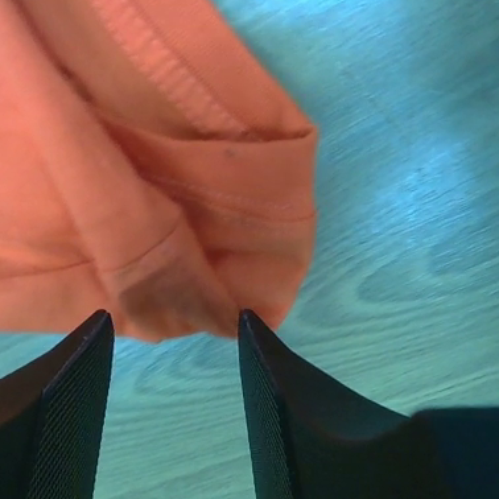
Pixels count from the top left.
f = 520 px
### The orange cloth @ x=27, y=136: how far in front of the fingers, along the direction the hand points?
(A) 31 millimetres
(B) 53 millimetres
(B) 53 millimetres

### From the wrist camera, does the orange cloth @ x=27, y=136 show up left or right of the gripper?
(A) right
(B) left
(B) left

